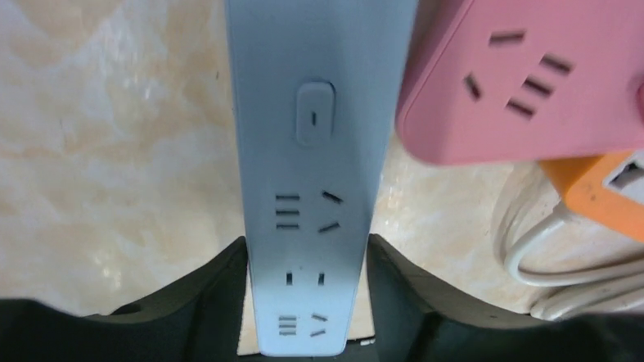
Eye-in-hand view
(1) Left or right of the gripper: the pink power strip?
Solution: right
(2) Left or right of the gripper: the plug at (x=601, y=183)?
Solution: right
(3) Given the gripper's current pointing direction, how far ahead of the fingertips is the plug at (x=601, y=183), in m?
Solution: 0.007 m
